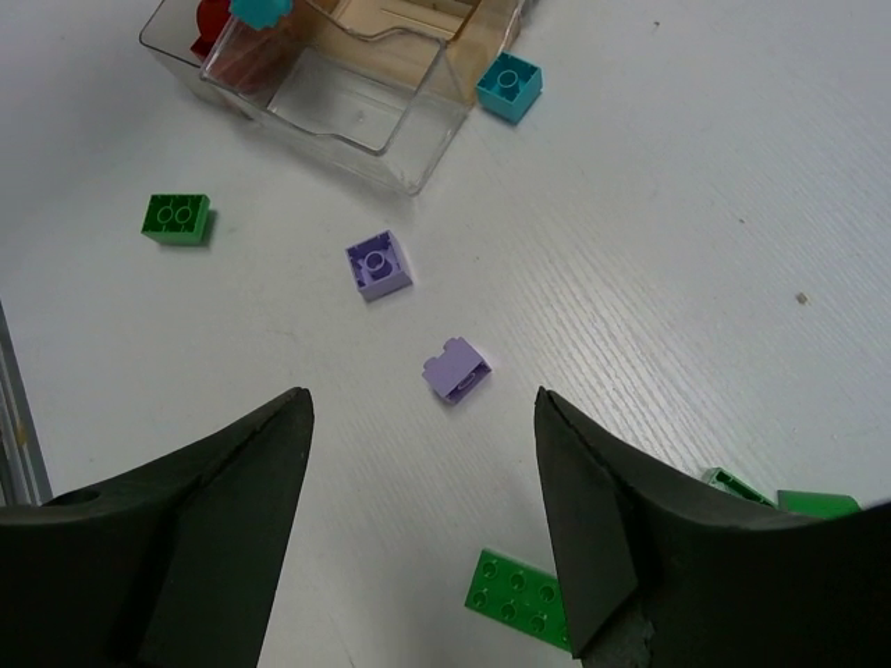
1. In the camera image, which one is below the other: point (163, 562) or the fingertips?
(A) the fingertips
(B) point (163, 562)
(B) point (163, 562)
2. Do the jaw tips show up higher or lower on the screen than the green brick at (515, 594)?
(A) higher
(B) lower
(A) higher
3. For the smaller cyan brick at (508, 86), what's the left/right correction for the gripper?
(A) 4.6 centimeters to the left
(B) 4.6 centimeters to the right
(B) 4.6 centimeters to the right
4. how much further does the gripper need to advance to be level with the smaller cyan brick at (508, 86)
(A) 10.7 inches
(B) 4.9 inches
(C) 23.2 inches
(A) 10.7 inches
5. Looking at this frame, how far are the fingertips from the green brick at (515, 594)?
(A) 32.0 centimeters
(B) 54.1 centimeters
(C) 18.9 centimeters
(C) 18.9 centimeters
